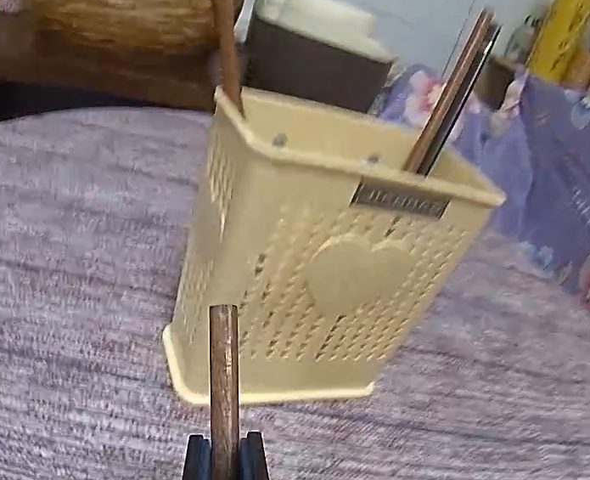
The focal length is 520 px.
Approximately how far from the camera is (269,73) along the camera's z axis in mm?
788

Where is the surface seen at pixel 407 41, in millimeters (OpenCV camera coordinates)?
(297, -516, 1262)

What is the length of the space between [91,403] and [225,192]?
0.430ft

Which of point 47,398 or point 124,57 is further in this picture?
point 124,57

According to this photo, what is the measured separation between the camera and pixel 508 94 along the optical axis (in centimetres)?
114.0

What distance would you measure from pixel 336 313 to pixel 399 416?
105 mm

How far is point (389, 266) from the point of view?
0.253 metres

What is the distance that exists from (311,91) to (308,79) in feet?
0.071

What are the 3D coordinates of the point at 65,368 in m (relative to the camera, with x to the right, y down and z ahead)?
(-0.125, 0.068, 0.259)

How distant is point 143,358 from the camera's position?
0.286 meters

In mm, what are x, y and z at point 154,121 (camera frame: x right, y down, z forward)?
(-158, -139, 578)

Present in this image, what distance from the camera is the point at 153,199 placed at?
0.434 metres

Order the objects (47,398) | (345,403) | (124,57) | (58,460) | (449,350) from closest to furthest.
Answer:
(58,460) < (47,398) < (345,403) < (449,350) < (124,57)

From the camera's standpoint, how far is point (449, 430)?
32.6cm

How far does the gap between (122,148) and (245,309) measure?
32.2cm

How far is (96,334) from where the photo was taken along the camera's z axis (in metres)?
0.288

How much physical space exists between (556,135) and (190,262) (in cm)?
102.6

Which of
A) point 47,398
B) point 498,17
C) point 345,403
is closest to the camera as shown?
point 47,398

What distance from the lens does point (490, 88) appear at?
1307mm

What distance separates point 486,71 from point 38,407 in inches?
54.53

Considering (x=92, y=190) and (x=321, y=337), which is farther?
(x=92, y=190)

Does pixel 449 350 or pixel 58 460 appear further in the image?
pixel 449 350

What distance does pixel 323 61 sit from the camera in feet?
2.478
